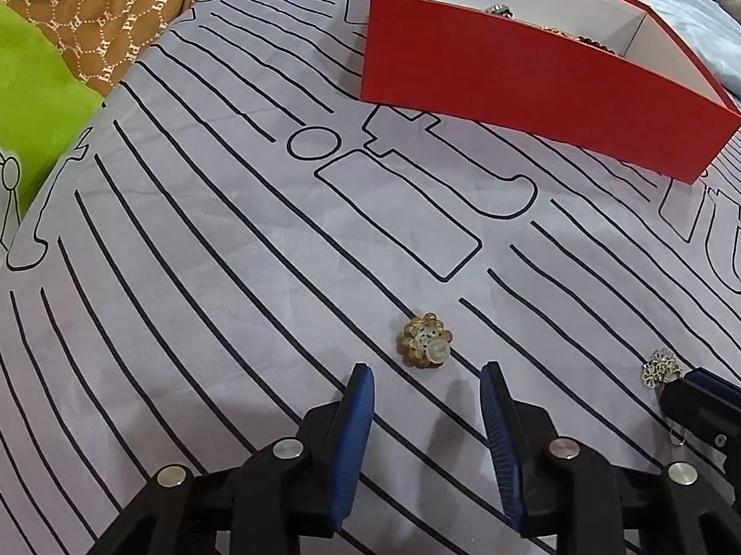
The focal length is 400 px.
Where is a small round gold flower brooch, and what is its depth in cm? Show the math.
Position in the image: (423, 349)
Endpoints: (405, 324), (444, 362)
Span in the image = sqrt((444 - 405)**2 + (362 - 324)**2) = 54 px
Actual span ~ 1.9 cm
Depth = focal length * actual span / span in the image = 400 * 1.9 / 54 = 14.1 cm
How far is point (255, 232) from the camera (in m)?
0.150
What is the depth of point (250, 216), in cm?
15.3
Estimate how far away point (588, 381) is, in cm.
14.8
